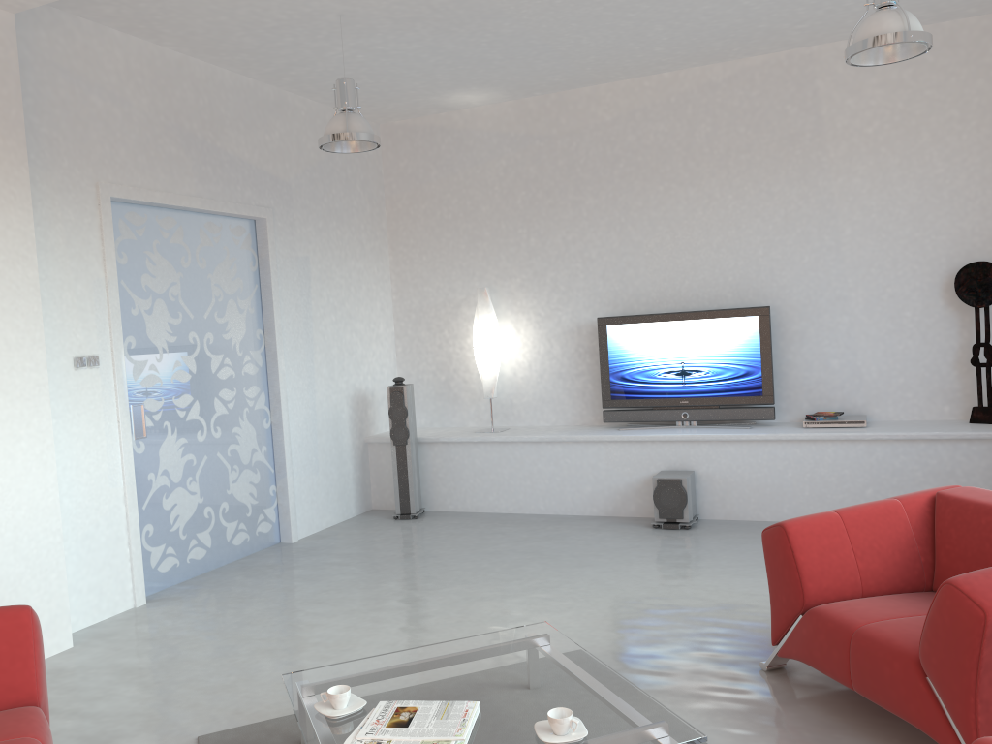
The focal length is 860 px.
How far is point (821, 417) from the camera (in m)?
6.42
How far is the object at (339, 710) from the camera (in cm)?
289.8
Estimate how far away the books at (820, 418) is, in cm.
642.1
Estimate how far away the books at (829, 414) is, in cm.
639.7
